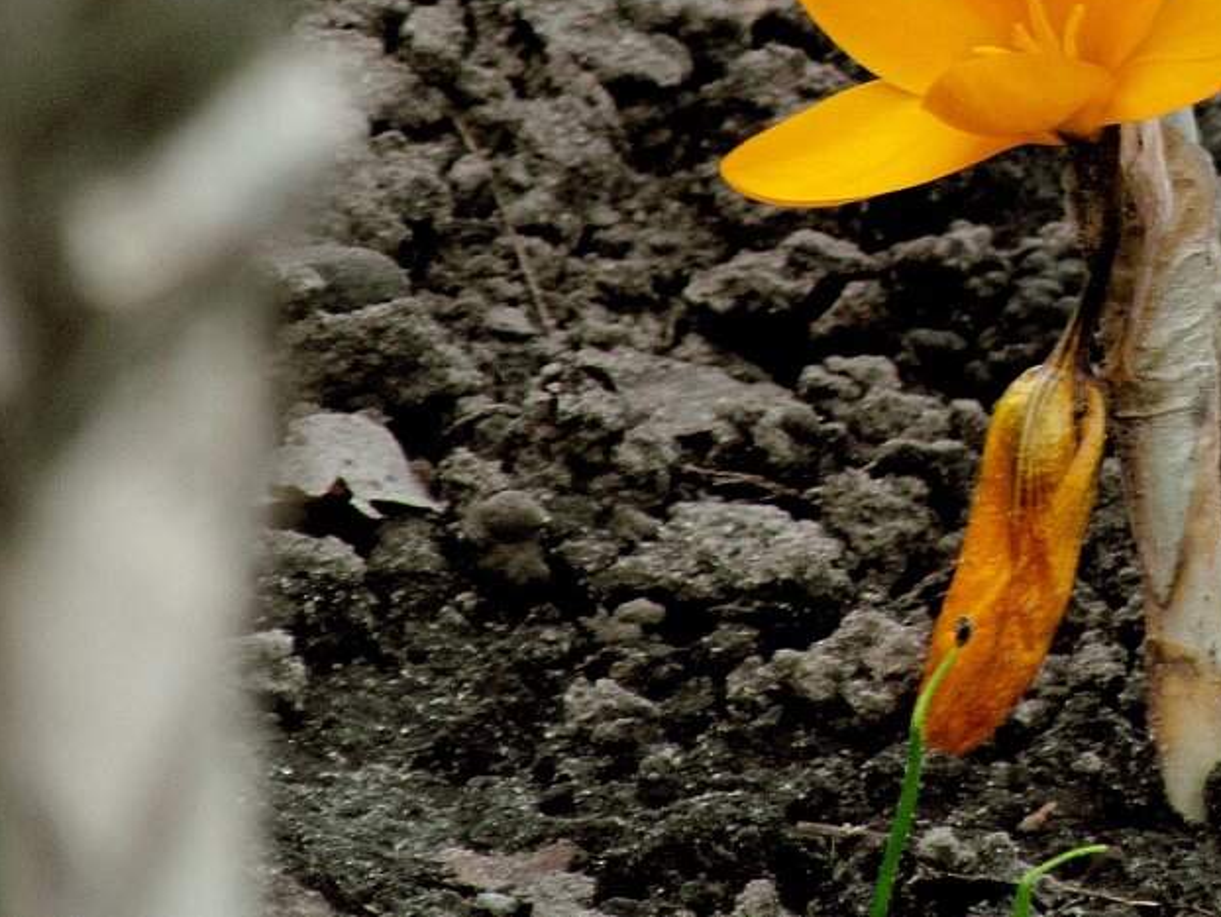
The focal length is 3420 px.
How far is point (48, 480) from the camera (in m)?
0.200
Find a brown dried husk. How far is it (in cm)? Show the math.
Location: (1174, 438)
Opposite edges: (1157, 120), (1192, 821)
Apparent span = √((1192 − 1157)² + (821 − 120)²) = 702 px
Actual span ≈ 5.8 cm
Distance from the camera = focal length × actual span / apparent span = 3420 × 5.8 / 702 = 28.3 cm
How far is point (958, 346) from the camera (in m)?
0.338
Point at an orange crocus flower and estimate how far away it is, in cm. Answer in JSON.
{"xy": [1009, 16], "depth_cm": 28.2}
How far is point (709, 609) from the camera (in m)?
0.310
